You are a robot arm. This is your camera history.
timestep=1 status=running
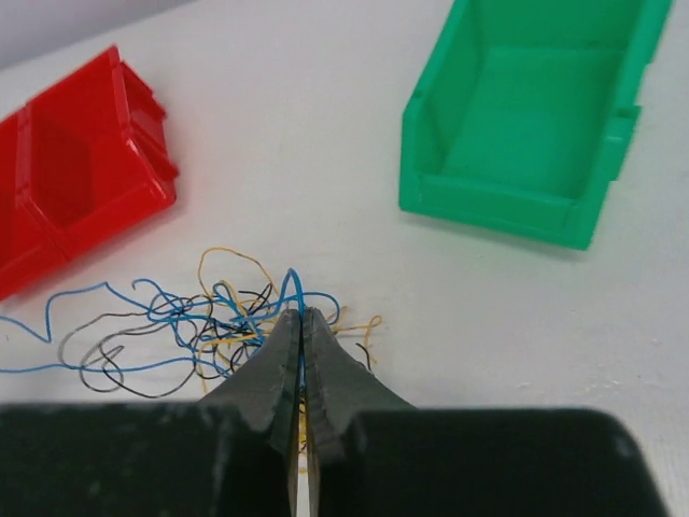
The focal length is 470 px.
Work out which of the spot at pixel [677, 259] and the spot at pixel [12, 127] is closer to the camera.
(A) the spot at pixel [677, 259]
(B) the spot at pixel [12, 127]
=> A
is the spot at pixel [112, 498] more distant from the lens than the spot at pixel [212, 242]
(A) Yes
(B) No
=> B
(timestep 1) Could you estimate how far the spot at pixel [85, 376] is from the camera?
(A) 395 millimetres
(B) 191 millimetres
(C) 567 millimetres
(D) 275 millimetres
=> A
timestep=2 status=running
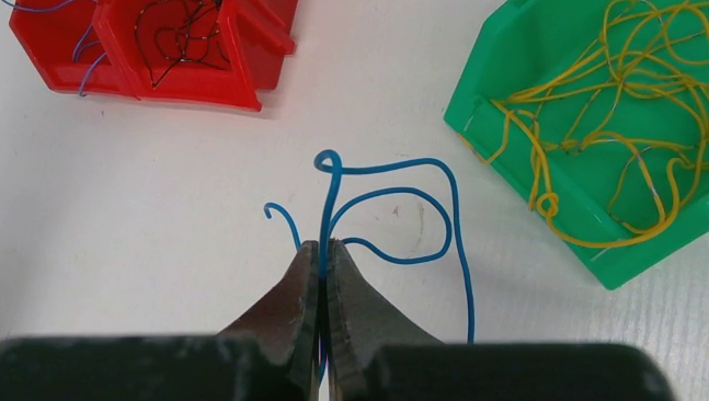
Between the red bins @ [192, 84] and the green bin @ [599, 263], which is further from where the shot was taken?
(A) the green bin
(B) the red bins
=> B
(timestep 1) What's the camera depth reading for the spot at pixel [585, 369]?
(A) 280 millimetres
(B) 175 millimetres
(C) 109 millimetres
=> A
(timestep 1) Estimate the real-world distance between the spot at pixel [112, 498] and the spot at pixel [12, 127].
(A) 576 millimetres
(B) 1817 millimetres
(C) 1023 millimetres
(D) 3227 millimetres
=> A
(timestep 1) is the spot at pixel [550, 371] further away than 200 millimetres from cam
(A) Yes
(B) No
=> A
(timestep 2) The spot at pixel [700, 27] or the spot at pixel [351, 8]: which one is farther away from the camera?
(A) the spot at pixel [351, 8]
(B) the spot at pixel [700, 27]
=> A
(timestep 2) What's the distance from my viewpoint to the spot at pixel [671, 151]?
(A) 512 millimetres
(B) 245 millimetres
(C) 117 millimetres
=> B
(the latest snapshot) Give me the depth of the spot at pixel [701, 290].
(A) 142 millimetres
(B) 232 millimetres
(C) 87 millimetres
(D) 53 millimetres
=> B
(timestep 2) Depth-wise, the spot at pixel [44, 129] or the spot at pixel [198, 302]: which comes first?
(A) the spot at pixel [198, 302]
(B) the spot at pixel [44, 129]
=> A
